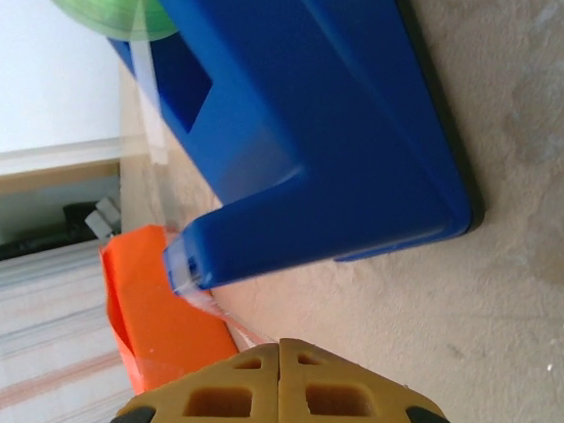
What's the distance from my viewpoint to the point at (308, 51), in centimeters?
approximately 8.6 cm
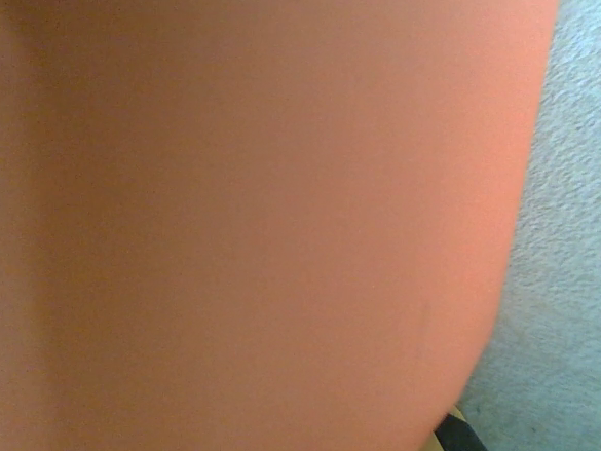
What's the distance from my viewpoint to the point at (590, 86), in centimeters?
approximately 5.5 cm
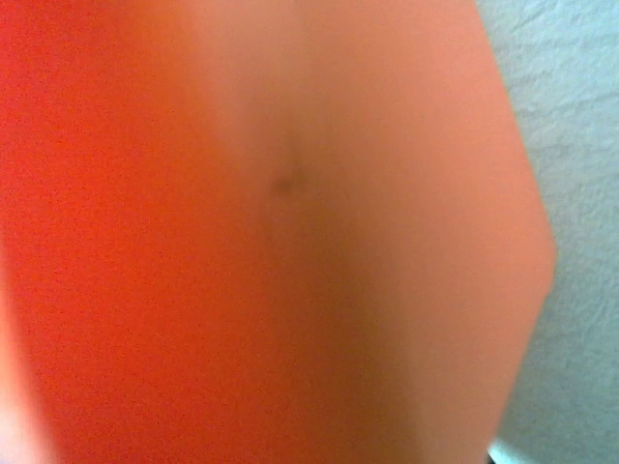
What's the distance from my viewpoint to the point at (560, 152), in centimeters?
approximately 7.0 cm
